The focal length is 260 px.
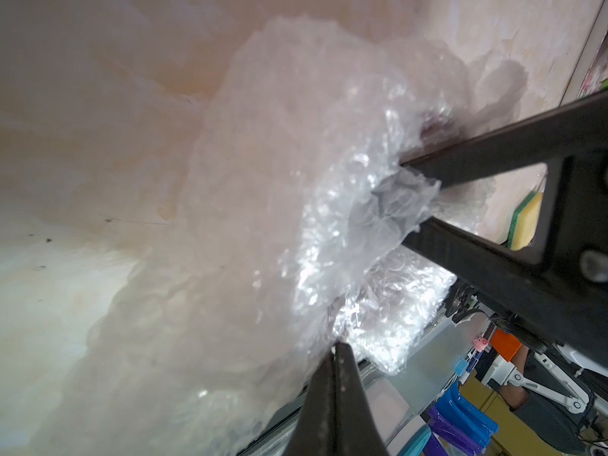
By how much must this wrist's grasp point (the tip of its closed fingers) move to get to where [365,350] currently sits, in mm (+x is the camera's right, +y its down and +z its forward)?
(19, 5, 21)

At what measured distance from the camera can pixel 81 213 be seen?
4.17 inches

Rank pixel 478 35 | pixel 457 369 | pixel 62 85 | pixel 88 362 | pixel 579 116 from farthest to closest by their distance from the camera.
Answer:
1. pixel 457 369
2. pixel 478 35
3. pixel 88 362
4. pixel 62 85
5. pixel 579 116

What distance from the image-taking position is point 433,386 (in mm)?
595

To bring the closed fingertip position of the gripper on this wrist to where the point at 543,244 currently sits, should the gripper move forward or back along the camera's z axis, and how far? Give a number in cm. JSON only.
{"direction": "back", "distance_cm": 2.5}

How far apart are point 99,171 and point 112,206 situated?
0.014m

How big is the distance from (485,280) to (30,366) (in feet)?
0.600

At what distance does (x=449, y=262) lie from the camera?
84 millimetres

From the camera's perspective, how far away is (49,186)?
98 mm

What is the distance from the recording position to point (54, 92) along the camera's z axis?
0.288 feet

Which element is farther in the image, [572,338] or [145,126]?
[145,126]

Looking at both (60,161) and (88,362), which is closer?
(60,161)

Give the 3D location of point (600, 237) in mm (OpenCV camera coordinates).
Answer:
(78, 2, 59)

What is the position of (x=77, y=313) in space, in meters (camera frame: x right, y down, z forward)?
(-0.097, 0.034, 0.121)

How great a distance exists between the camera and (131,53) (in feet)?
0.303

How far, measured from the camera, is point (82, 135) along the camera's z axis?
0.096m

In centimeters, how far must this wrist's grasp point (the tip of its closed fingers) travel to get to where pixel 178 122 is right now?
10.7

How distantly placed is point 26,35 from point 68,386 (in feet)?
0.443

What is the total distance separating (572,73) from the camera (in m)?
0.292

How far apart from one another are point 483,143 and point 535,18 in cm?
25.6

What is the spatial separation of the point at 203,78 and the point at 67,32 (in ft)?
0.126

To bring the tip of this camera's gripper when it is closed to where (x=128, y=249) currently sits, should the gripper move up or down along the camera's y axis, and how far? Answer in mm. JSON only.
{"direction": "up", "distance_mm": 40}

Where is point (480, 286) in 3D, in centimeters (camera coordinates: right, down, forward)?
(5.9, 1.8, 8.0)

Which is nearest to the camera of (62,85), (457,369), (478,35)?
(62,85)

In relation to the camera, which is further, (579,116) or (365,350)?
(365,350)

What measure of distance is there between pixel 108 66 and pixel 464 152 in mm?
119

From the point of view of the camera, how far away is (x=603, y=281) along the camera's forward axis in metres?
0.060
